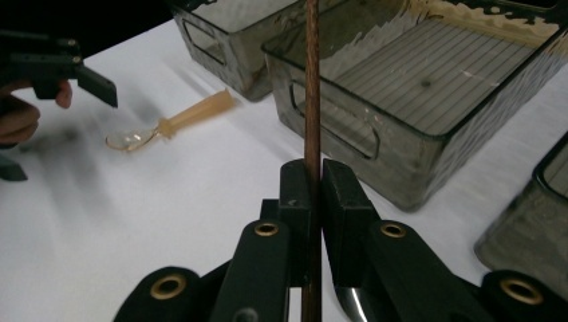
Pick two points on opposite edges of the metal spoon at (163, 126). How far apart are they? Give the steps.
Actual size ≈ 13.3 cm
Opposite edges: (111, 147), (232, 99)
Apparent size = √((232 − 111)² + (147 − 99)²) = 130 px
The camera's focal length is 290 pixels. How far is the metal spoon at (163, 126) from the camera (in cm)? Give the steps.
Distance = focal length × actual size ÷ apparent size = 290 × 13.3 ÷ 130 = 29.7 cm
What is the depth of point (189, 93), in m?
0.34
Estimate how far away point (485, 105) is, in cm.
15.4
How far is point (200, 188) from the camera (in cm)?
24.6
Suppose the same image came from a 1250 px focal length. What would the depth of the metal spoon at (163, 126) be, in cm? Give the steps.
Distance = focal length × actual size ÷ apparent size = 1250 × 13.3 ÷ 130 = 127.9 cm
